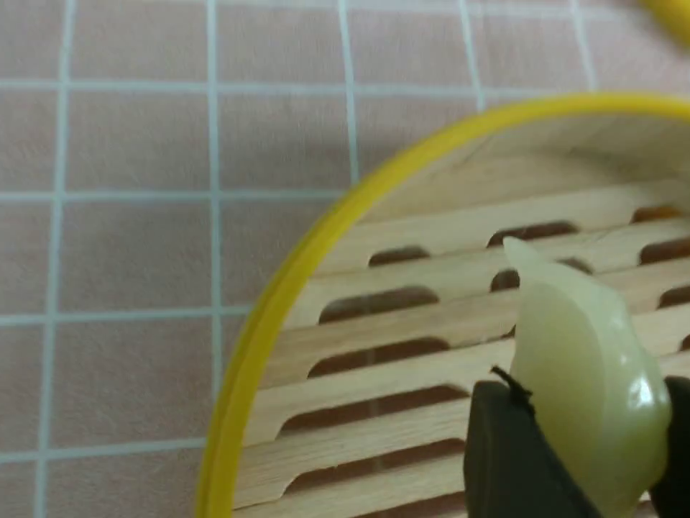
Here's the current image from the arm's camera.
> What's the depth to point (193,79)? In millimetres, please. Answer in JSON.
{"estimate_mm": 230}
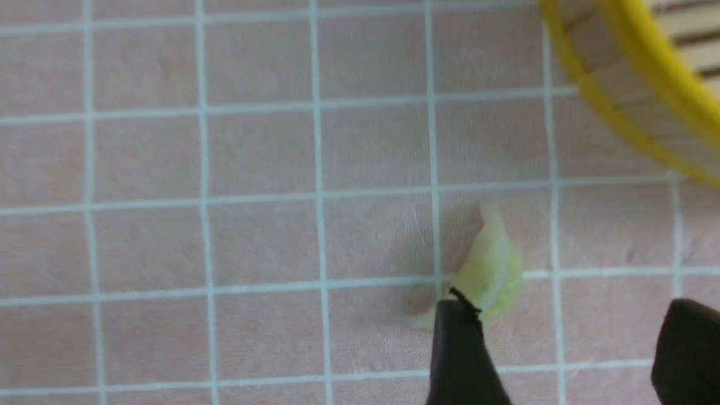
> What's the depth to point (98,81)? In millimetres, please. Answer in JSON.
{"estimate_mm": 232}
